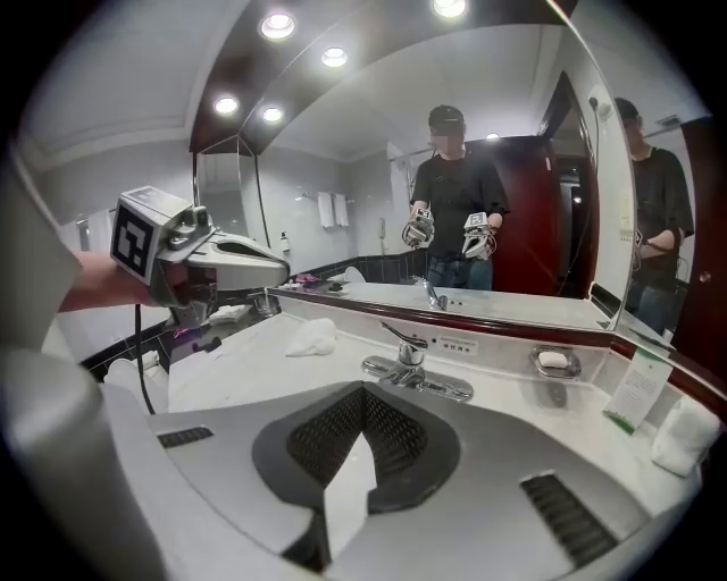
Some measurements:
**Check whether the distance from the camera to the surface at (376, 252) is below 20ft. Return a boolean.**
True

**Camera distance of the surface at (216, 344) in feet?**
1.9

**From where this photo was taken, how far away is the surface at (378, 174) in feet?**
5.5

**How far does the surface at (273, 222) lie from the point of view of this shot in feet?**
4.2

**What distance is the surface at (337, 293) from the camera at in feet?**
3.6

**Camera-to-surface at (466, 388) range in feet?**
1.0

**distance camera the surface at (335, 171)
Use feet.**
5.6

